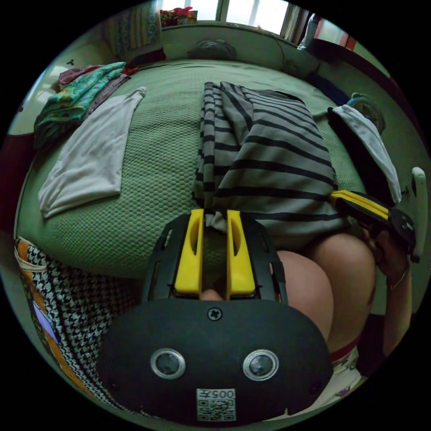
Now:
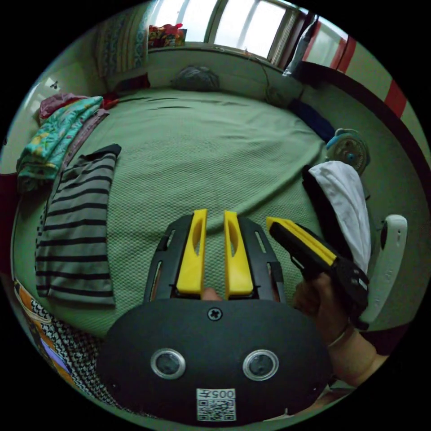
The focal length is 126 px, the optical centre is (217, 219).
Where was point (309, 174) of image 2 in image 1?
[333, 113]
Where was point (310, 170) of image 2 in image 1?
[333, 110]
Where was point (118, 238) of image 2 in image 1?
[159, 128]
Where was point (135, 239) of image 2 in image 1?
[180, 125]
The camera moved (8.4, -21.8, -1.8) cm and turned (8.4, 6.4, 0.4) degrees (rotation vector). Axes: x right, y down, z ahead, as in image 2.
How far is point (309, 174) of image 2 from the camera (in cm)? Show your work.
Same point in image 1: (333, 113)
Lens distortion: too large to triangulate
Depth by eye ≈ 39.1 cm
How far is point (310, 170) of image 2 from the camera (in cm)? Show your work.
Same point in image 1: (333, 110)
Lens distortion: too large to triangulate
Depth by eye ≈ 38.2 cm
